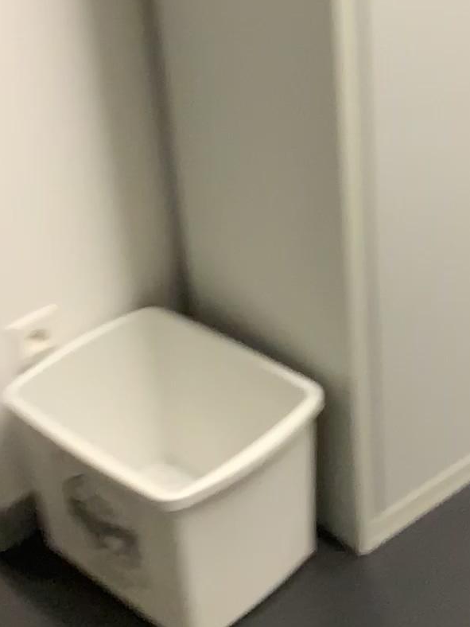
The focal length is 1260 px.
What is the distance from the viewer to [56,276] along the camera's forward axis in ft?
6.60

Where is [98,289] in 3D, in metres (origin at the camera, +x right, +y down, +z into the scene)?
(-0.23, -0.04, 2.08)

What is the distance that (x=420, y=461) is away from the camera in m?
2.08

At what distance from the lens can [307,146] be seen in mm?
1643

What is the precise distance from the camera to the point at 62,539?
1.94 metres

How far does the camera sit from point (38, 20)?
1.81 metres

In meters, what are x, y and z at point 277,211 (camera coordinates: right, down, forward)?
(0.06, -0.14, 1.75)

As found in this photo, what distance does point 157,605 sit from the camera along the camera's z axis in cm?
185

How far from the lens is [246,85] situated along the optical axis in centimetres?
168

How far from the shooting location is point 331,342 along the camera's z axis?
1.80 meters

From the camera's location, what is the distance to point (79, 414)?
2.13 metres

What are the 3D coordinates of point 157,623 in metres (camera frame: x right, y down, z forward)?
(-0.11, 0.45, 1.88)
